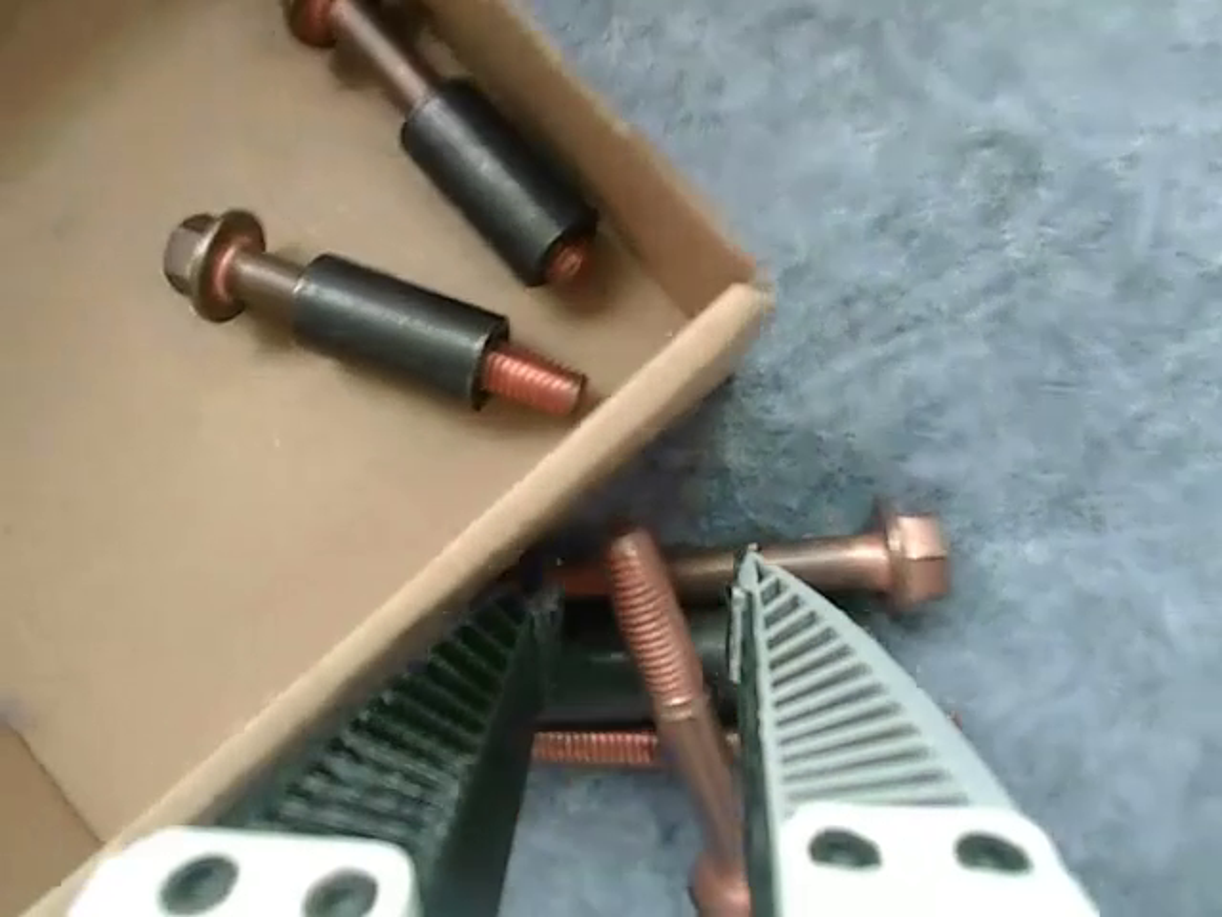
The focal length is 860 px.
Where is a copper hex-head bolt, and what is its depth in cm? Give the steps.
Location: (346, 306)
Endpoints: (166, 245), (584, 385)
Size in the image = √((584 - 166)² + (385 - 245)²) = 441 px
Real size ≈ 7.7 cm
Distance = focal length × real size / size in the image = 860 × 7.7 / 441 = 15.0 cm
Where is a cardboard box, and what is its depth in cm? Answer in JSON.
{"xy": [243, 520], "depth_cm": 16.4}
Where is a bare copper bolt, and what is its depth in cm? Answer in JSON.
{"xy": [652, 621], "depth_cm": 12.9}
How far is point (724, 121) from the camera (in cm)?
16.1
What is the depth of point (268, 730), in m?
0.108
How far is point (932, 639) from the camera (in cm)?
15.2
